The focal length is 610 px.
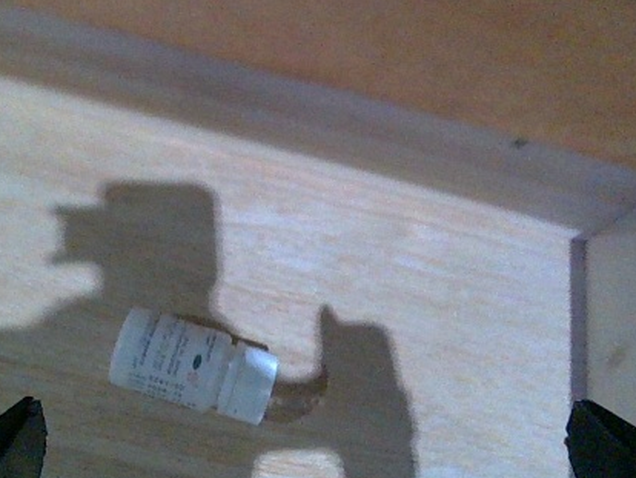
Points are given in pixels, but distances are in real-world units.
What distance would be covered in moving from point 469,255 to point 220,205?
0.369ft

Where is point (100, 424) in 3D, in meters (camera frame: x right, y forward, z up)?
(-0.080, 0.215, -0.069)

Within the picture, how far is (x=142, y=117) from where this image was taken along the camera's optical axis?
0.27 metres

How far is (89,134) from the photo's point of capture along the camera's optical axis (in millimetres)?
267

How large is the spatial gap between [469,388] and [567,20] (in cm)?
15.9

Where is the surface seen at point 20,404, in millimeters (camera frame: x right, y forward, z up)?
(-46, 89, -26)

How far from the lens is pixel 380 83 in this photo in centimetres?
16.2

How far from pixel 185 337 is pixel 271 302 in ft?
0.17

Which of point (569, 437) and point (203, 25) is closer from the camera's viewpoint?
point (569, 437)

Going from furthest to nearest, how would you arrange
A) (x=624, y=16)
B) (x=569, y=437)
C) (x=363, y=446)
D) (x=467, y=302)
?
(x=467, y=302) > (x=363, y=446) > (x=624, y=16) > (x=569, y=437)

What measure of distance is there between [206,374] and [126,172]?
0.345 ft

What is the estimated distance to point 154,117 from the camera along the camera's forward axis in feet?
0.90

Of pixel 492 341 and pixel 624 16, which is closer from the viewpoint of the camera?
pixel 624 16

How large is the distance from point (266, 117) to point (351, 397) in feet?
0.39

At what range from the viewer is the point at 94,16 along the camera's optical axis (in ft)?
0.51

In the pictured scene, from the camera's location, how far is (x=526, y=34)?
5.62 inches

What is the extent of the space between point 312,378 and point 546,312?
0.358 feet

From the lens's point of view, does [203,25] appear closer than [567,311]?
Yes

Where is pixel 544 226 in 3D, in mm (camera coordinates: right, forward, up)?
(103, 293, 5)

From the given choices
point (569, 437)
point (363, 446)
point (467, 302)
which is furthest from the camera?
point (467, 302)

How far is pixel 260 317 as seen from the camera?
24.8 cm

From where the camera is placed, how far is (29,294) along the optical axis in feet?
0.76

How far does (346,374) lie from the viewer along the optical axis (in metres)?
0.25
